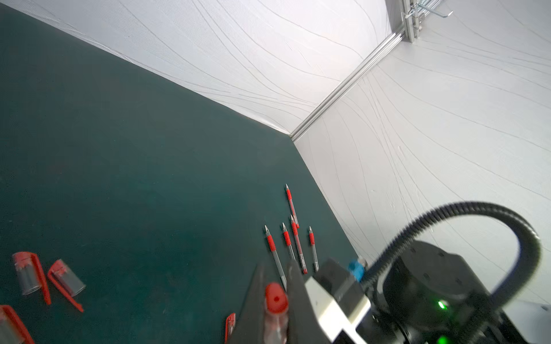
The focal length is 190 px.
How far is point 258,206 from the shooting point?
1.457 feet

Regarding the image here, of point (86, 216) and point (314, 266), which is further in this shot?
point (314, 266)

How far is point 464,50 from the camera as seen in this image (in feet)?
1.943

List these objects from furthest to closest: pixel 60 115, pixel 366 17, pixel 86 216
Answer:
pixel 366 17 > pixel 60 115 > pixel 86 216

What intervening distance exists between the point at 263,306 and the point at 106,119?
37.1cm

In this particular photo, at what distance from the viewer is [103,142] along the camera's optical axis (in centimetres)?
28.2

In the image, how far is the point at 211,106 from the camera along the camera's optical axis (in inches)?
22.00

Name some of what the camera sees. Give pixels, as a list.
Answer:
- close red-topped clear pen cap (276, 300)

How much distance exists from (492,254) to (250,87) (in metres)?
0.794

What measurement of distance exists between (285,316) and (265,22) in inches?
23.05

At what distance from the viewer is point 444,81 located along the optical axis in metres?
0.612

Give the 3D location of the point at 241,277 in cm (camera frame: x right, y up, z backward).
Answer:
(-5.0, -16.8, -30.8)

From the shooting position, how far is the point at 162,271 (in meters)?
0.239

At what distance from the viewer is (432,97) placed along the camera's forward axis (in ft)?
2.055

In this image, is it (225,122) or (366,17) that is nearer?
(225,122)

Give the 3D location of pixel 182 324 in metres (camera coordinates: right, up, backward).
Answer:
(-0.105, -0.172, -0.222)

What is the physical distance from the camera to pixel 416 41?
2.241 feet

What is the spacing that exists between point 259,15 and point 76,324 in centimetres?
58.9
